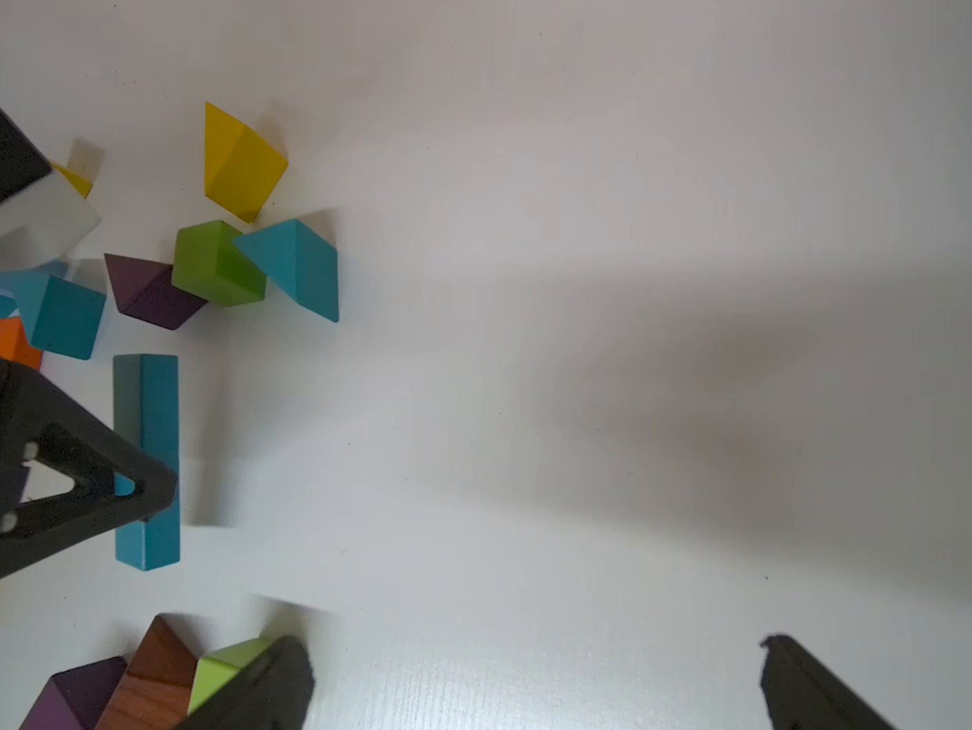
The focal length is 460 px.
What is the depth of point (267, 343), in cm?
24.9
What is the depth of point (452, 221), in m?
0.231
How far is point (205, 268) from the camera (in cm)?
23.1
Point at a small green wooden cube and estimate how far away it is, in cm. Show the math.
Pixel: (217, 272)
Endpoints: (215, 303), (226, 223)
Size in the image = sqrt((226 - 215)**2 + (303 - 223)**2) = 81 px
Physical size ~ 4.0 cm
Depth = focal length * physical size / size in the image = 460 * 4.0 / 81 = 22.7 cm
